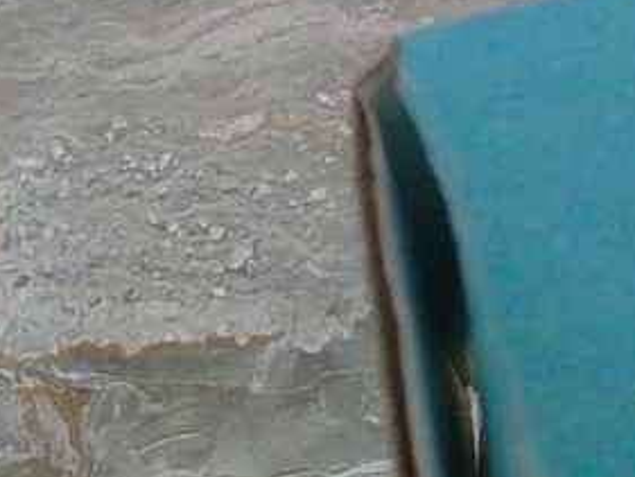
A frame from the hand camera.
Question: Camera distance of pixel (82, 365)? No need to be exact.
Answer: 20 cm

Question: Check whether the distance from the camera to pixel (30, 107) is below 10 cm. (yes/no)
Answer: no

Question: Say the depth of pixel (238, 141). No need to be exact.
Answer: 21 cm

Question: Pixel (30, 453) — depth? No need to be exact.
Answer: 20 cm

Question: In this picture, how far from the camera is pixel (324, 37)? No need to be exact.
Answer: 21 cm

Question: How far away does pixel (107, 179) sit from the point where this was shot? No need to be exact.
Answer: 20 cm

Question: Please tell me the depth of pixel (55, 376) as seen from the camera. No need to be exact.
Answer: 20 cm

